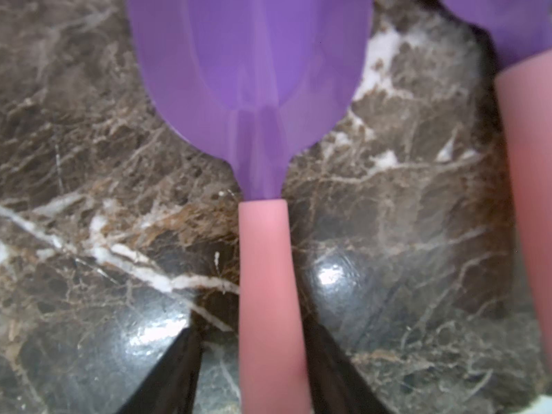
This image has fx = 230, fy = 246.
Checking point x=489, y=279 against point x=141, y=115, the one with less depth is point x=141, y=115.
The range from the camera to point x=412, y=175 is 9.5 cm.
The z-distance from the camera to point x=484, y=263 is 10.3 cm.
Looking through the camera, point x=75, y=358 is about 9.2 cm away.
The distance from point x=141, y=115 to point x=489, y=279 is 15.1 cm.
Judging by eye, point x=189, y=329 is 8.7 cm from the camera.
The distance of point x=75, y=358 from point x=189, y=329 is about 5.5 cm.
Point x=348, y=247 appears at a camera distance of 9.7 cm.
